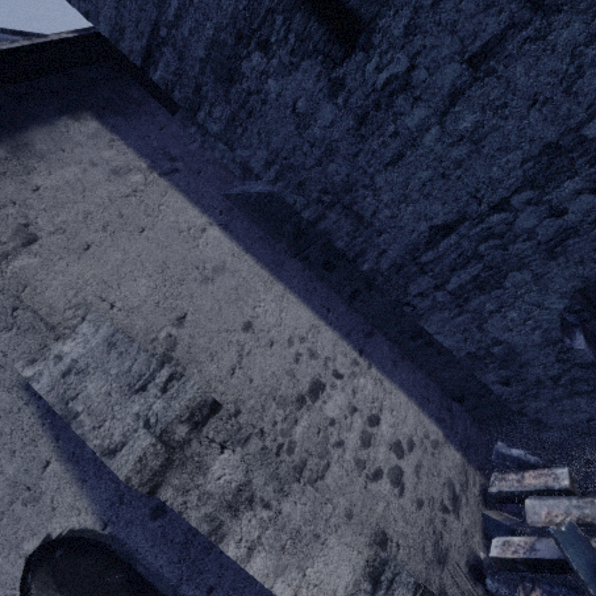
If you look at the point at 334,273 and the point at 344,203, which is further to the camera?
the point at 334,273

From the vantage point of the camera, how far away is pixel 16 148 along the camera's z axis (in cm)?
395

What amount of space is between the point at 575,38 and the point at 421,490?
4487 millimetres

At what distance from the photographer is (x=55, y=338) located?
138 inches

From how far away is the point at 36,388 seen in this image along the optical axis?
3295 millimetres

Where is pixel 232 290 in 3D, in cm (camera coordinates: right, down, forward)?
(-71, -11, 462)

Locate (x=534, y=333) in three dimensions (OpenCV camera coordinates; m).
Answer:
(2.44, 0.35, 4.31)

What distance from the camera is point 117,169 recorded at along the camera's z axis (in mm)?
4484

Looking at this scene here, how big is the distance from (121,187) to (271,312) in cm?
209

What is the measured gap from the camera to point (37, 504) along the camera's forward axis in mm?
3772

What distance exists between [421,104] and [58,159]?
3.51 meters

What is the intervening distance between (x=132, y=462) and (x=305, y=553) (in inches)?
50.7

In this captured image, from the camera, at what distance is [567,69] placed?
111 inches

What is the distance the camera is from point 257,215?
520cm

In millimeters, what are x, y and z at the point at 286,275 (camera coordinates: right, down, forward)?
(-136, -299, 5171)

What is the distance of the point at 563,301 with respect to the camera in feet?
13.0

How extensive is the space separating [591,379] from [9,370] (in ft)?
17.8

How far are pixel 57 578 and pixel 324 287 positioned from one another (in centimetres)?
386

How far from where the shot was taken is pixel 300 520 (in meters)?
2.98

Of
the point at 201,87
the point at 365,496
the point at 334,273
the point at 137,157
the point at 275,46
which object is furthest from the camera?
the point at 334,273

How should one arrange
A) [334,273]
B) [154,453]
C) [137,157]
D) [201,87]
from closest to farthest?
[154,453] < [201,87] < [137,157] < [334,273]

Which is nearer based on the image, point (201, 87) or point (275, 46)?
point (275, 46)

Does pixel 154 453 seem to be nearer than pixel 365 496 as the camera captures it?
Yes
